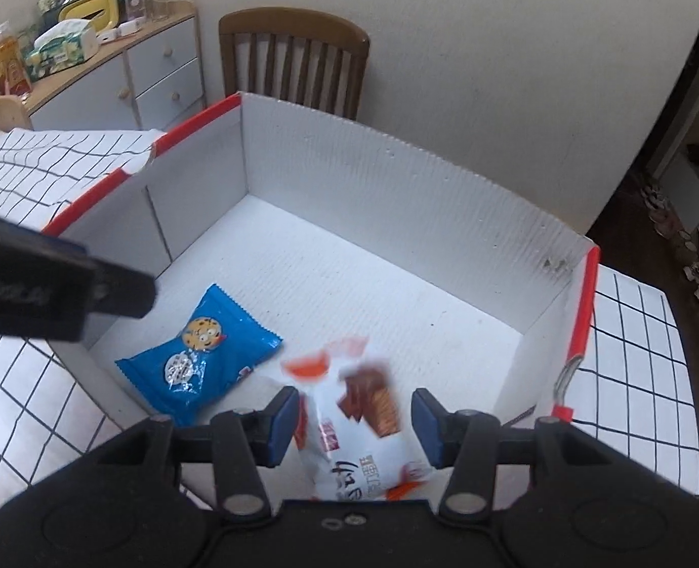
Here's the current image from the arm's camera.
Q1. Would point (364, 266) be more than 23cm from the camera in this shot? Write 1 for yes and 0 for no.
A1. 1

Q2. Would point (65, 165) be more than 20cm from the camera in this shot? Write 1 for yes and 0 for no.
A2. 1

Q3. Would point (69, 305) be more than 3.8cm from the camera in this shot? Write 1 for yes and 0 for no.
A3. 1

Q4. Would point (647, 433) be more than 10cm from the camera in this shot? Write 1 for yes and 0 for no.
A4. 1

Q5. Would point (420, 24) be more than 50cm from the camera in this shot? Write 1 for yes and 0 for no.
A5. 1

Q6. Would point (473, 95) be more than 70cm from the camera in this shot? Write 1 for yes and 0 for no.
A6. 1

